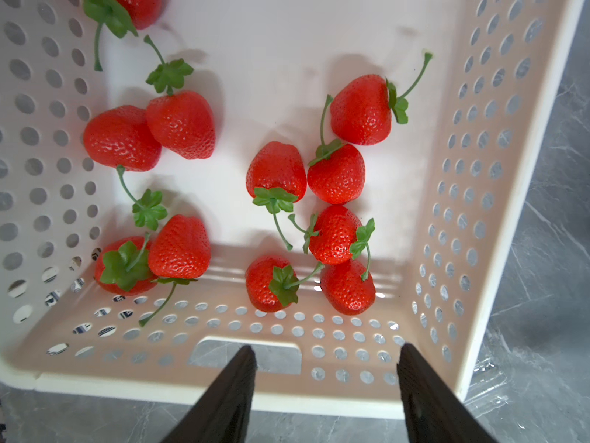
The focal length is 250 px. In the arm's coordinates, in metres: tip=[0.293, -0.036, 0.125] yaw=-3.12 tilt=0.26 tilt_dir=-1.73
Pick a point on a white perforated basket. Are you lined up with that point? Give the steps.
White perforated basket: at (519, 192)
Spot straight below the gripper: (324, 264)
Error right in the image ≈ 0.096 m
Error up in the image ≈ 0.054 m
Image right, in the arm's axes = (cos(yaw), sin(yaw)) = (cos(-3.12), sin(-3.12)) = (-1.000, -0.022)
Image up, in the arm's axes = (-sin(yaw), cos(yaw)) = (0.022, -1.000)
Move = error right × image right + error up × image up = 0.096 × (-1.000, -0.022) + 0.054 × (0.022, -1.000) = (-0.095, -0.056) m
Target = tip + move = (0.293, -0.036) + (-0.095, -0.056) = (0.198, -0.092) m
Distance to move = √((-0.095)² + (-0.056)²) = 0.110 m
Lined up (within 0.02 m)? 0.110 ≥ 0.02, so no
